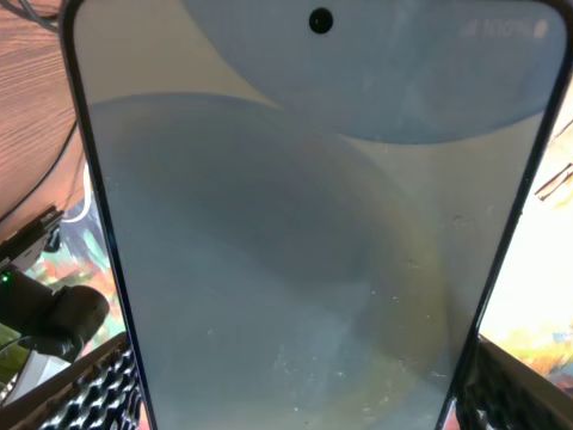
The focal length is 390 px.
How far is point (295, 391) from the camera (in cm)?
8.9
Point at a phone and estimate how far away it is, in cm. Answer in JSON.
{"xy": [316, 131], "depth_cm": 6.3}
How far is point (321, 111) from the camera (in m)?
0.062
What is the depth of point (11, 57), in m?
0.304
